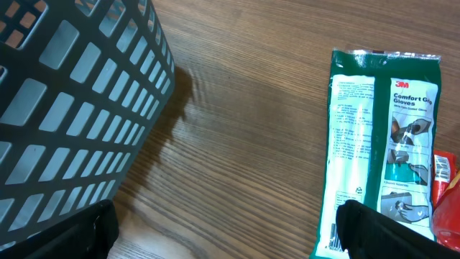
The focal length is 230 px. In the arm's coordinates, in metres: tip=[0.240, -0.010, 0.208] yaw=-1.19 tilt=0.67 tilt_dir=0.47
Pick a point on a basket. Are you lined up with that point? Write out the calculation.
Basket: pixel (87, 62)
Going straight down, the gripper lands at: (241, 190)
Offset right in the image ≈ -0.095 m
Offset up in the image ≈ 0.086 m
Image right, in the arm's axes = (cos(yaw), sin(yaw)) = (cos(-1.19), sin(-1.19)) = (0.372, -0.928)
Image up, in the arm's axes = (-sin(yaw), cos(yaw)) = (0.928, 0.372)
Move = offset right · image right + offset up · image up = -0.095 · (0.372, -0.928) + 0.086 · (0.928, 0.372) = (0.044, 0.120) m
Goal = tip + move = (0.240, -0.010) + (0.044, 0.120) = (0.284, 0.110) m
Distance to move = √(0.044² + 0.120²) = 0.128 m
Lined up (within 0.02 m)? 0.128 ≥ 0.02, so no
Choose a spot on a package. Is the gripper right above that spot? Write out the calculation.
Package: pixel (384, 93)
Going straight down, the gripper lands at: (241, 190)
Offset right in the image ≈ 0.187 m
Offset up in the image ≈ 0.125 m
Image right, in the arm's axes = (cos(yaw), sin(yaw)) = (cos(-1.19), sin(-1.19)) = (0.372, -0.928)
Image up, in the arm's axes = (-sin(yaw), cos(yaw)) = (0.928, 0.372)
Move = offset right · image right + offset up · image up = 0.187 · (0.372, -0.928) + 0.125 · (0.928, 0.372) = (0.186, -0.127) m
Goal = tip + move = (0.240, -0.010) + (0.186, -0.127) = (0.426, -0.137) m
Distance to move = √(0.186² + (-0.127)²) = 0.225 m
Lined up (within 0.02 m)? 0.225 ≥ 0.02, so no
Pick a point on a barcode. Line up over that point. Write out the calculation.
Barcode: pixel (441, 161)
Going straight down, the gripper lands at: (241, 190)
Offset right in the image ≈ 0.253 m
Offset up in the image ≈ 0.038 m
Image right, in the arm's axes = (cos(yaw), sin(yaw)) = (cos(-1.19), sin(-1.19)) = (0.372, -0.928)
Image up, in the arm's axes = (-sin(yaw), cos(yaw)) = (0.928, 0.372)
Move = offset right · image right + offset up · image up = 0.253 · (0.372, -0.928) + 0.038 · (0.928, 0.372) = (0.129, -0.221) m
Goal = tip + move = (0.240, -0.010) + (0.129, -0.221) = (0.369, -0.231) m
Distance to move = √(0.129² + (-0.221)²) = 0.256 m
Already lined up (within 0.02 m)? 0.256 ≥ 0.02, so no
